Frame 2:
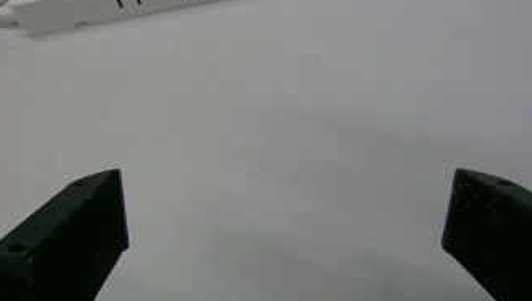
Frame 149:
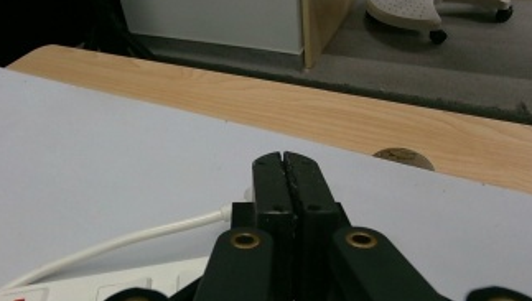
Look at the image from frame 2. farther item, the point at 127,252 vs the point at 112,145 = The point at 112,145.
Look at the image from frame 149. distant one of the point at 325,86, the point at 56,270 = The point at 325,86.
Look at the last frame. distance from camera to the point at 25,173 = 30 centimetres.
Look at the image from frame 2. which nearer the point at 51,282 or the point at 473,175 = The point at 51,282.
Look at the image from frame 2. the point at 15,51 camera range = 23 centimetres.
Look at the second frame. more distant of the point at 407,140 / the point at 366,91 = The point at 366,91.
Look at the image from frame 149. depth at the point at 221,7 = 146 centimetres.
